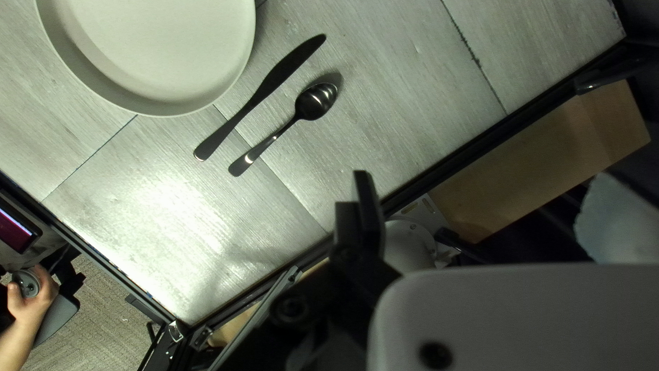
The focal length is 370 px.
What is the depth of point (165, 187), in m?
0.55
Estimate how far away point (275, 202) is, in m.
0.56
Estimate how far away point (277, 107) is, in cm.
50.0
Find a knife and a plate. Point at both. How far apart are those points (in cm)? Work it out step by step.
Knife: at (298, 56), depth ≈ 47.2 cm
Plate: at (154, 52), depth ≈ 46.7 cm
Offset across the image ≈ 18.1 cm
Depth offset = 47.2 - 46.7 = 0.5 cm
Straight-line distance = √(offset across the image² + depth offset²) = √(18.1² + 0.5²) = 18.1 cm
